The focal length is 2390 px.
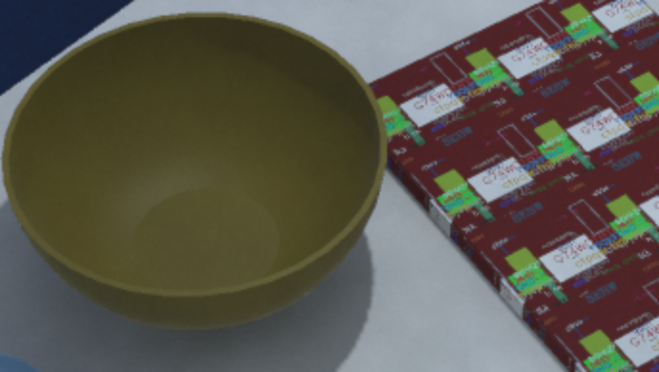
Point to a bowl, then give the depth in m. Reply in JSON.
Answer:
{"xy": [196, 167], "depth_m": 1.117}

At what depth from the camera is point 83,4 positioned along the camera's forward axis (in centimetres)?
167.6

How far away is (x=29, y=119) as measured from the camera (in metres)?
1.067

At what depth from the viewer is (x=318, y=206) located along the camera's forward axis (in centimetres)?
109.0

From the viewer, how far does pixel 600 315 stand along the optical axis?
104.6 centimetres

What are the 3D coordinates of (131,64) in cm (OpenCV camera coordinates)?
(-9.0, -5.5, 110.2)

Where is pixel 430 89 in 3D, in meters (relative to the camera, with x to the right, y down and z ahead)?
(0.048, -0.046, 1.140)

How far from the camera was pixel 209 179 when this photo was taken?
3.655ft

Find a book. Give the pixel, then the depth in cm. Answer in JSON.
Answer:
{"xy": [631, 204], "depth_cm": 108.9}

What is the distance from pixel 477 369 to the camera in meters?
1.043

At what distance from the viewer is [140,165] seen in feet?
3.647

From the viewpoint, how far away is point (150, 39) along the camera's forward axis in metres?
1.098
